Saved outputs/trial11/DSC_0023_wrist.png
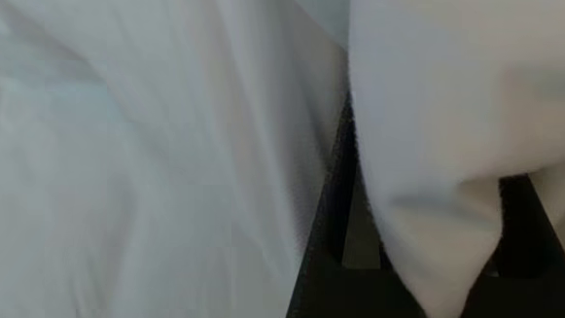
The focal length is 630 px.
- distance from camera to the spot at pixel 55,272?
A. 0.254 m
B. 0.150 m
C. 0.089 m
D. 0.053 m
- A
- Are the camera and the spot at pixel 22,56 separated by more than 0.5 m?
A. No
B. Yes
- A
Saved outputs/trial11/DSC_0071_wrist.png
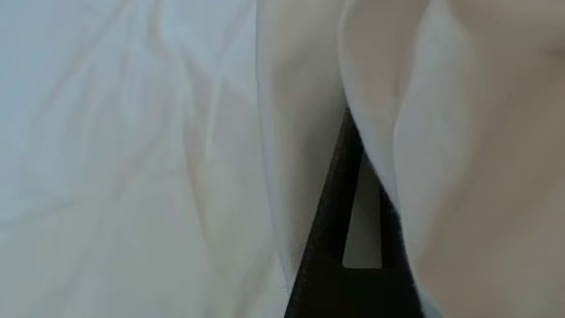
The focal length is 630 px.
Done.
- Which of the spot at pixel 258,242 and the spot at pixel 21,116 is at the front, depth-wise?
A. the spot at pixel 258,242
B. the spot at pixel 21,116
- A
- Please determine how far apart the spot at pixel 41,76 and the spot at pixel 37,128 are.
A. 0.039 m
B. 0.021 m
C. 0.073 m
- A
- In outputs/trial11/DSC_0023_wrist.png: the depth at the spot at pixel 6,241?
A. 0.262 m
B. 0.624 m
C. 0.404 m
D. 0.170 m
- A
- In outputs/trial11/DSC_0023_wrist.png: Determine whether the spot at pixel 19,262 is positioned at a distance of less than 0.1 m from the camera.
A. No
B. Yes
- A
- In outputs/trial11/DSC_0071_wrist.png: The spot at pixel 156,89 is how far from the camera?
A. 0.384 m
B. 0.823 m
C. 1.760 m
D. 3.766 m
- A
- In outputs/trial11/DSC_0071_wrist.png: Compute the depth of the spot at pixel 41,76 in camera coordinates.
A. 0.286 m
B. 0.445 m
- B
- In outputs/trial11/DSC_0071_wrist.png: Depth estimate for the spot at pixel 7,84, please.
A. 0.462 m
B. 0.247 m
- A
